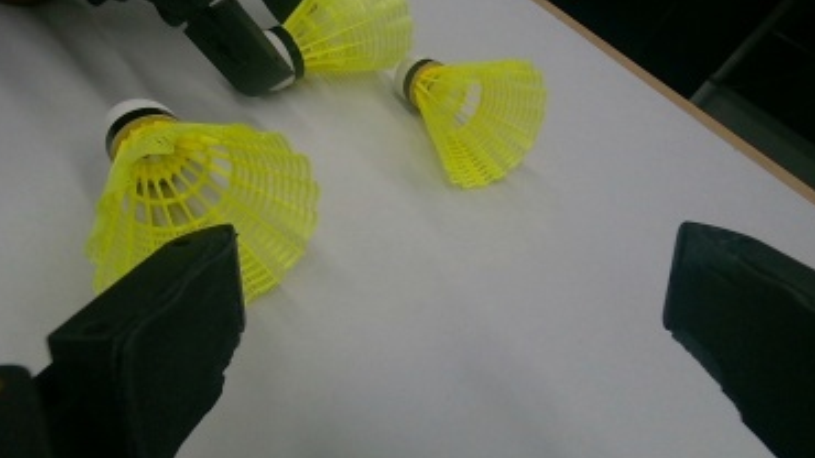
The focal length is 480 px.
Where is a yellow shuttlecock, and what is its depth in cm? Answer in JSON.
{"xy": [201, 175], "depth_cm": 17.2}
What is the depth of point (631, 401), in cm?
18.4
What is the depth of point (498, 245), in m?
0.218
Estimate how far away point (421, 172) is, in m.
0.234
